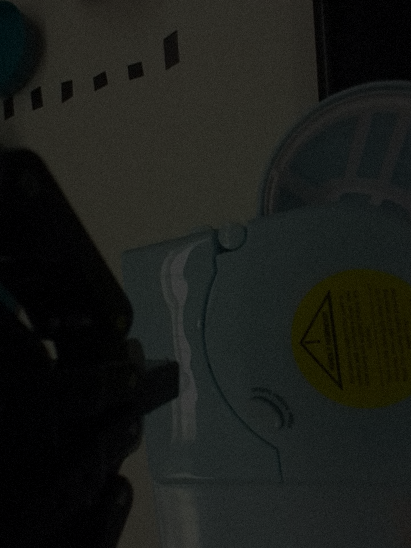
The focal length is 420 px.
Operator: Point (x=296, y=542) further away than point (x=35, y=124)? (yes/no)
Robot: No.
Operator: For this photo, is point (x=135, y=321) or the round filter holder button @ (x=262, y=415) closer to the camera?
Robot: round filter holder button @ (x=262, y=415)
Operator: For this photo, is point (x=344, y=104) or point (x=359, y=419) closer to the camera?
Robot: point (x=359, y=419)
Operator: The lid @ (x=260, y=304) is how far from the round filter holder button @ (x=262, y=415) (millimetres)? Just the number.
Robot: 57
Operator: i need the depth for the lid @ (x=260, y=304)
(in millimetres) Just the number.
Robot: 217
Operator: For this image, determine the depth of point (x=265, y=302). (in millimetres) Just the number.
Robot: 216
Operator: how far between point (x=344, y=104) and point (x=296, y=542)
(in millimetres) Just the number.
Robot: 227
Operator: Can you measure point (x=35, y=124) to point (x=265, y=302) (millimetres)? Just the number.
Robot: 491
